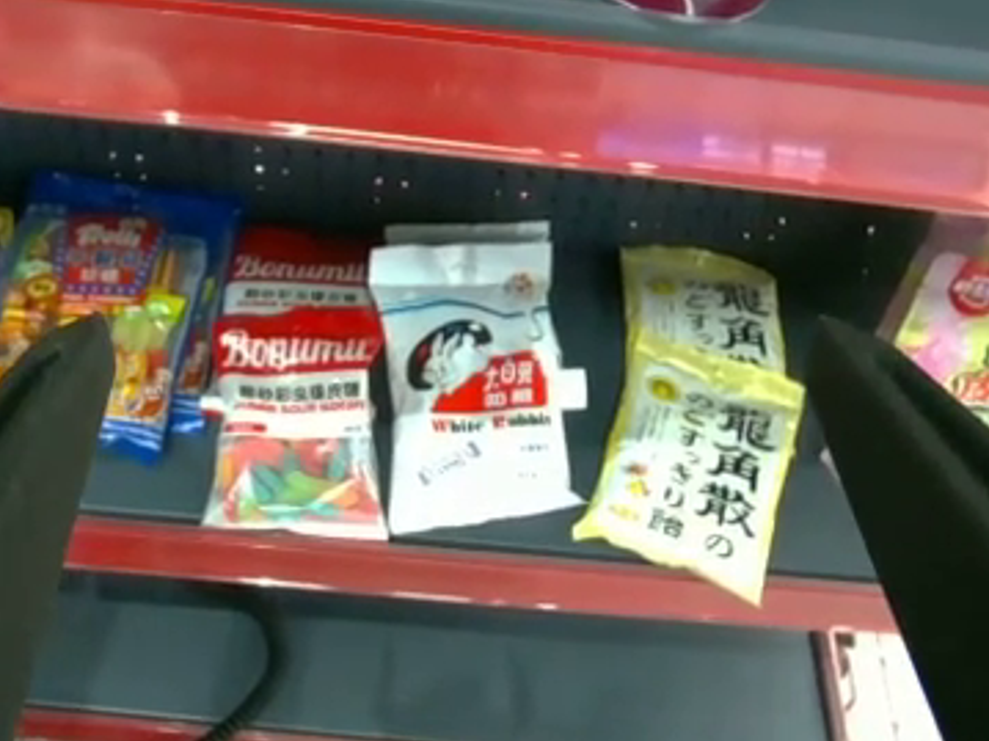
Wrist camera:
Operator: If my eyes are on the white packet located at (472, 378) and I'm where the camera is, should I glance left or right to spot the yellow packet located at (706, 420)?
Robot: Right
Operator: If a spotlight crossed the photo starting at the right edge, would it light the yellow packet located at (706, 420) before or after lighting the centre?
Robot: Before
